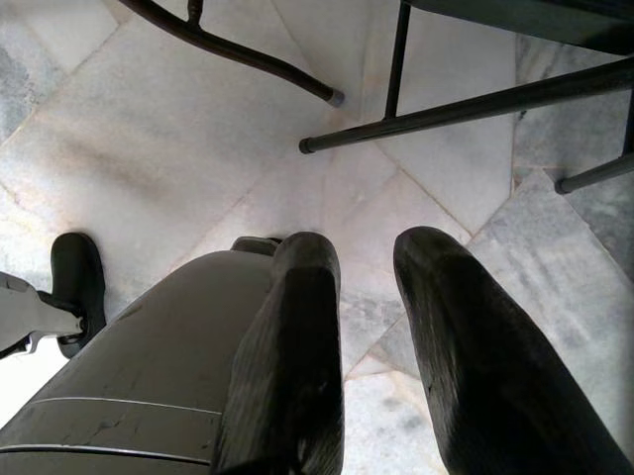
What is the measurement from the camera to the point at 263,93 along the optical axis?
62.5cm

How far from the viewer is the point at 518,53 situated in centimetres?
64.1

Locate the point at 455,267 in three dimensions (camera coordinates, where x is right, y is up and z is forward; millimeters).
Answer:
(26, -6, 75)

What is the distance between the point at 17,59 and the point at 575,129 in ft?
2.90

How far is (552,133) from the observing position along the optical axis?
2.154 feet

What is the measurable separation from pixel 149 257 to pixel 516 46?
67.4 cm

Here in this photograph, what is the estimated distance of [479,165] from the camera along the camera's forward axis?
65.3 cm

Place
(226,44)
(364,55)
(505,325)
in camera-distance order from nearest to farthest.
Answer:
(505,325)
(226,44)
(364,55)

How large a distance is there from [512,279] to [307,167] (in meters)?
0.39

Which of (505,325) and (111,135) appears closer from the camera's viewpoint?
(505,325)

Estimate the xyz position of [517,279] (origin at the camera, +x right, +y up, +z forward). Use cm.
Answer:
(33.5, -7.7, 66.8)

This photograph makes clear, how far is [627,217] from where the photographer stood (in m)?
0.68

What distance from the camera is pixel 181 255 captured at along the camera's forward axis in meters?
0.63

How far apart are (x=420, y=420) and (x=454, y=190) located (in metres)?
0.38

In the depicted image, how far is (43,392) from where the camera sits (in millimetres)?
116

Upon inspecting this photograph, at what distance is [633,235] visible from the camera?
67.9 cm

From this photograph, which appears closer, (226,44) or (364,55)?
(226,44)

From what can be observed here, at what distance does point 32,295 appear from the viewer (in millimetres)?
470

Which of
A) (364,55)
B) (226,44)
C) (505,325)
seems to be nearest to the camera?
(505,325)

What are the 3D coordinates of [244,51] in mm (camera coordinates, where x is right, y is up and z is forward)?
(-96, 240, 529)

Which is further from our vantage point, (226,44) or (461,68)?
(461,68)

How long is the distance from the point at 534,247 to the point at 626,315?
20.3 cm

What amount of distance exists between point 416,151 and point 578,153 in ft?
0.90
